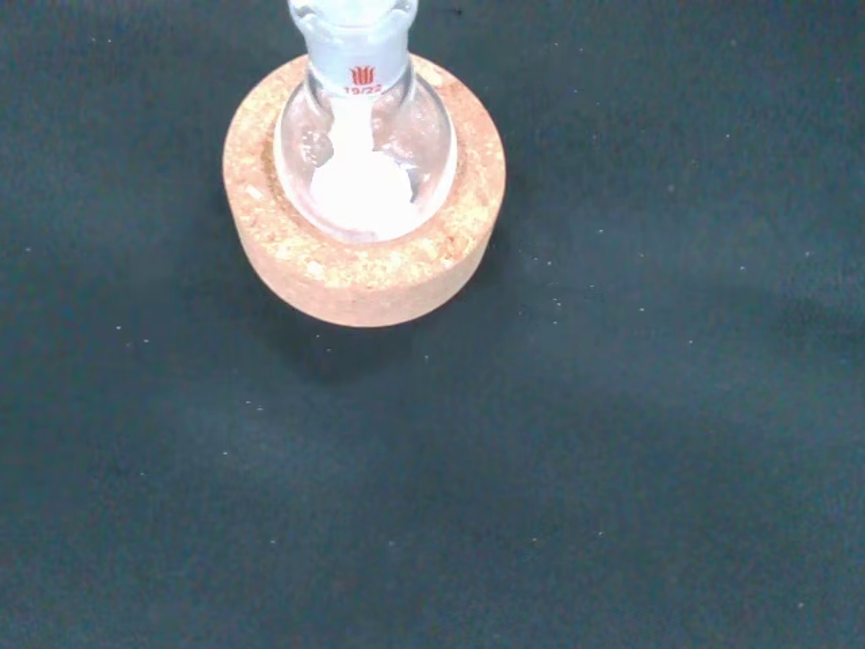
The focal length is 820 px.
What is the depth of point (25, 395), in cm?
22.9
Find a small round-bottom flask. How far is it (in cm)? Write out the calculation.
Location: (365, 138)
Endpoints: (277, 121), (450, 121)
Apparent size = 450 - 277 = 173 px
Physical size ≈ 4.6 cm
Distance from the camera = focal length · physical size / apparent size = 820 · 4.6 / 173 = 21.8 cm
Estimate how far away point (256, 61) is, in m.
0.28
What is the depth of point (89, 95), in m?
0.26
